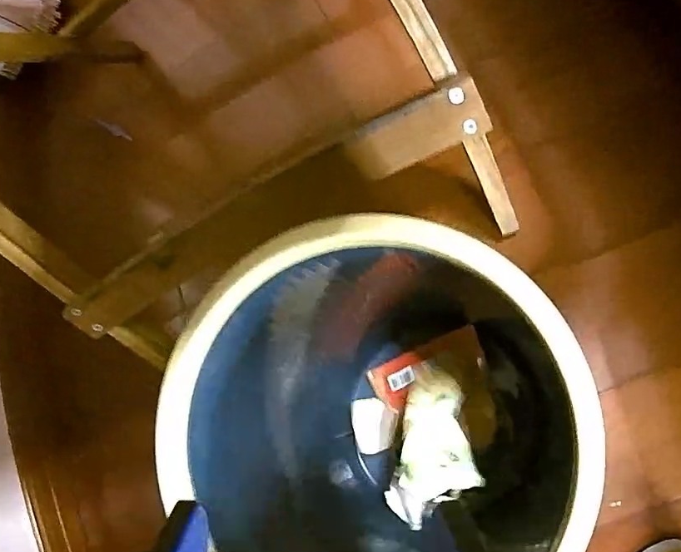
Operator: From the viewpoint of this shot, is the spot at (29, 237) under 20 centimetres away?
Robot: no
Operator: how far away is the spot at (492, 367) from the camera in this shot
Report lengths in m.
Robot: From the lens, the spot at (492, 367) is about 0.386 metres away.
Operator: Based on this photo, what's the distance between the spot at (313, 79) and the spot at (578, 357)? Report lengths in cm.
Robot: The real-world distance between the spot at (313, 79) and the spot at (578, 357) is approximately 46.0 centimetres.
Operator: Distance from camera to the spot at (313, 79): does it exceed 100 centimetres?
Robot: no
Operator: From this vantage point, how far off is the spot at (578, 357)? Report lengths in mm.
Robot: From where the picture was taken, the spot at (578, 357) is about 201 millimetres away.
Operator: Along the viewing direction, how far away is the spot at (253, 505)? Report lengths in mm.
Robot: The distance between the lens and the spot at (253, 505) is 309 millimetres.
